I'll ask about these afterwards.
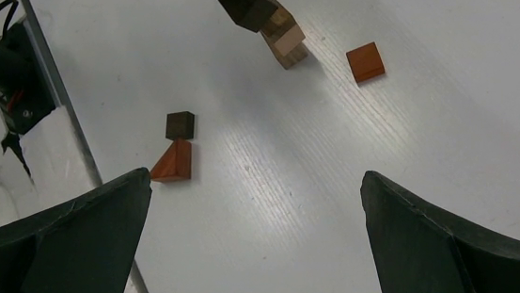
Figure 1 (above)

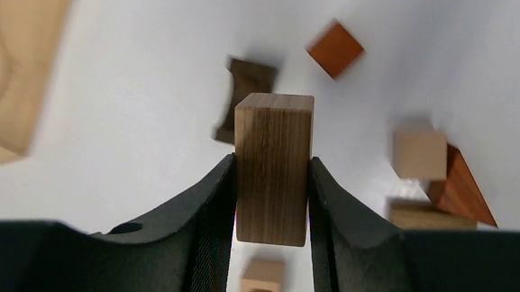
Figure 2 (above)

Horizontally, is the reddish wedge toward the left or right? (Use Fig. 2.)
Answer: right
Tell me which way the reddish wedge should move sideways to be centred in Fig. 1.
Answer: right
